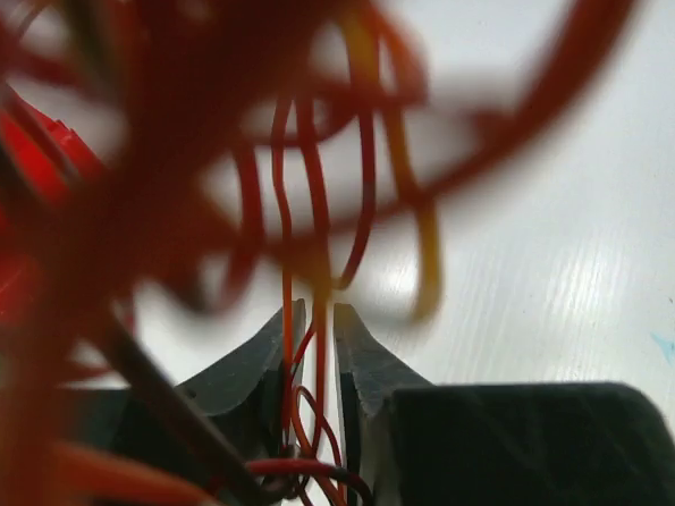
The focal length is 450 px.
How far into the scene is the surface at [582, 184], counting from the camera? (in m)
~0.30 meters.
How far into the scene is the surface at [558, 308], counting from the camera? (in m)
~0.27 meters.
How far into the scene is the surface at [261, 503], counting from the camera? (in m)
~0.07 meters.
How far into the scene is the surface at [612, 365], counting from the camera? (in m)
~0.25 meters.
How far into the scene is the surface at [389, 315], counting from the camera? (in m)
~0.28 meters.
